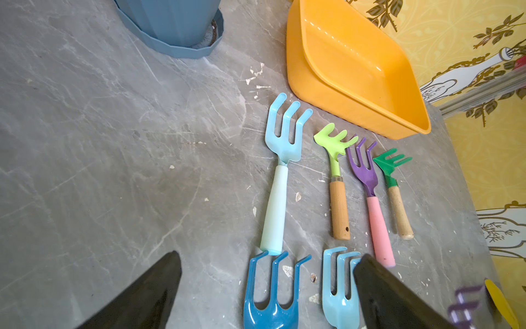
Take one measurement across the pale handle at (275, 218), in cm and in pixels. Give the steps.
True size ≈ 10.3 cm
Opposite edges: (269, 254), (285, 166)
Size in the image = √((285 - 269)² + (254 - 166)²) = 89 px
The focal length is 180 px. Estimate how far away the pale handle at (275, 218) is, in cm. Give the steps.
Distance from the camera = focal length × true size / size in the image = 180 × 10.3 / 89 = 20.8 cm
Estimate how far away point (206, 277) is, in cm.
18.4
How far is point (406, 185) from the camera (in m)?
0.41
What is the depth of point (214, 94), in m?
0.26
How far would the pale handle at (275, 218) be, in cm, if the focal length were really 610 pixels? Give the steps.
Distance from the camera = focal length × true size / size in the image = 610 × 10.3 / 89 = 70.6 cm
